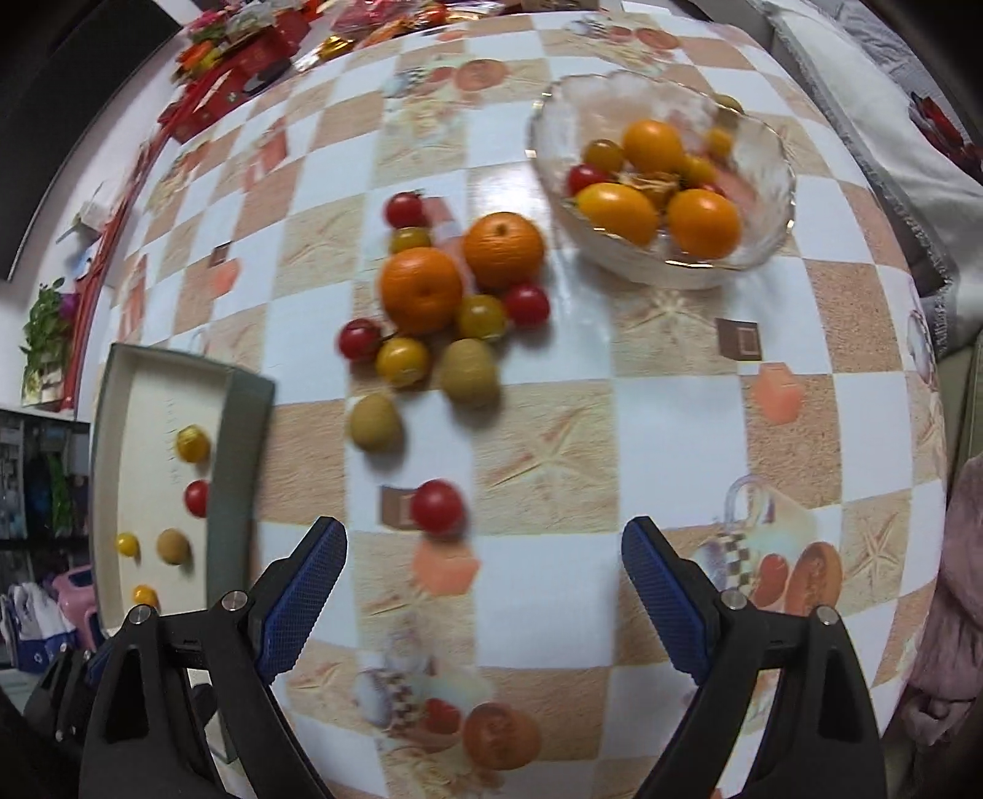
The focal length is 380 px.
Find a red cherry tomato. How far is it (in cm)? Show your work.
Location: (527, 303)
Edges: (507, 312), (548, 298)
Apparent size = √((548 - 507)² + (312 - 298)²) = 43 px
Real size ≈ 1.8 cm
Distance = focal length · real size / apparent size = 380 · 1.8 / 43 = 15.9 cm
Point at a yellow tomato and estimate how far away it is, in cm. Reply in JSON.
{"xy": [619, 209], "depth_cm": 13.0}
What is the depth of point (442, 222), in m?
0.184
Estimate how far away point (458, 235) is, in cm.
18.1
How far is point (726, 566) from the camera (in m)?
0.136
